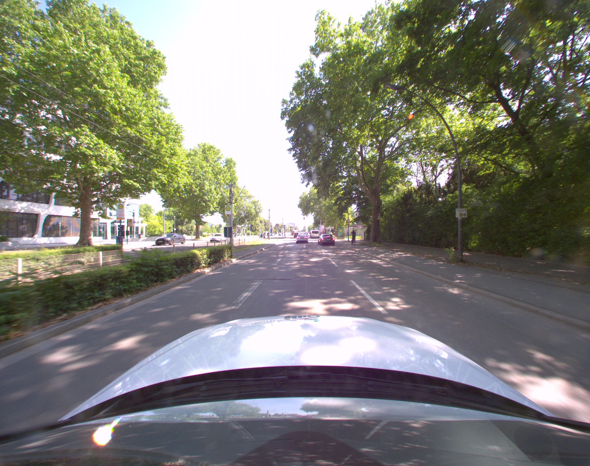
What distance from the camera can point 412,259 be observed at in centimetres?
1183

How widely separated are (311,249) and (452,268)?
42.7 feet

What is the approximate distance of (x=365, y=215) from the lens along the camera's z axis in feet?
106

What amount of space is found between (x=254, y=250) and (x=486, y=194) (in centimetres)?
1681

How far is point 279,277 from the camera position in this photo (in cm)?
769

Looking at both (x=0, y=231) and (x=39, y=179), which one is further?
(x=0, y=231)

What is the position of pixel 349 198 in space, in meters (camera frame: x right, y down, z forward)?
(8.50, -5.56, 37.62)

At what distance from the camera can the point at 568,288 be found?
545 cm

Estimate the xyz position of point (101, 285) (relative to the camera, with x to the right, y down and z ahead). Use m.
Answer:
(-4.49, 1.21, 5.02)

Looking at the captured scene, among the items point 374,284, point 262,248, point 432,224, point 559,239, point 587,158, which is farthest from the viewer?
point 262,248

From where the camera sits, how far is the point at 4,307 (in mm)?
3294

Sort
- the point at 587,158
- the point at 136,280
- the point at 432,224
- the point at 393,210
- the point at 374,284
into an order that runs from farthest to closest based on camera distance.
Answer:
the point at 393,210, the point at 432,224, the point at 587,158, the point at 374,284, the point at 136,280

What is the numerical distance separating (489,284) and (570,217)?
7199 millimetres

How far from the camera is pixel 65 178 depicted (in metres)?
21.1

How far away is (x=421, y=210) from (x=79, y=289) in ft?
70.0

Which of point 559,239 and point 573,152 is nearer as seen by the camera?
point 573,152

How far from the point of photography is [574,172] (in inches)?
334

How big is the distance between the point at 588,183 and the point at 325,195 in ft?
68.5

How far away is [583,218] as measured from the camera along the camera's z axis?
8077 millimetres

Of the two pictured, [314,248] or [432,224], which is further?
[314,248]

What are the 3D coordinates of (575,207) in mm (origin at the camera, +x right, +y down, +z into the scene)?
(10394, -894, 8299)

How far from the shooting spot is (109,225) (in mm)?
54163

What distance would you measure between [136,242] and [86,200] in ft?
36.7
